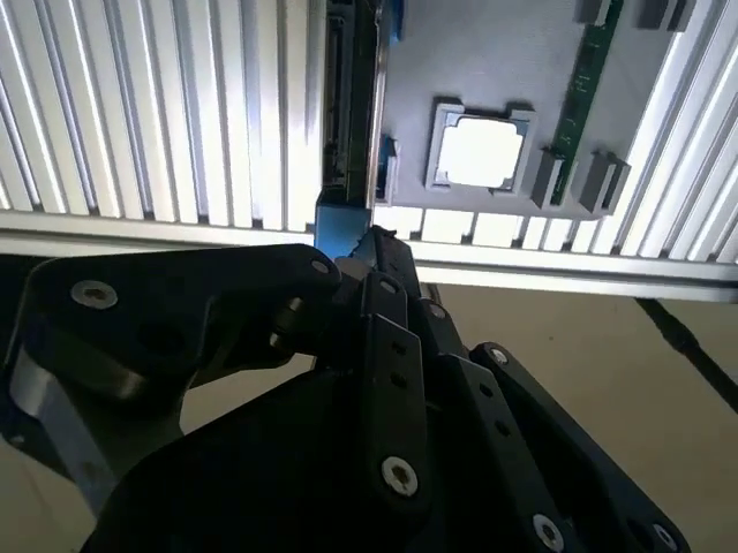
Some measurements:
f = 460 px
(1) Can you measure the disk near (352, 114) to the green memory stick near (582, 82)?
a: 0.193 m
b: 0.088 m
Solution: a
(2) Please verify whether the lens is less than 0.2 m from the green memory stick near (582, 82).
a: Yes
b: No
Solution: b
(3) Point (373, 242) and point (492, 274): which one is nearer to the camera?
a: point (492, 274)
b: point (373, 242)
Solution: b
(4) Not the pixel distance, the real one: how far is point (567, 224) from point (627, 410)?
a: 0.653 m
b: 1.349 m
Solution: b
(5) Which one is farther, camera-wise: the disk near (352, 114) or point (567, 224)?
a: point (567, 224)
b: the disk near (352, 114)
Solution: a
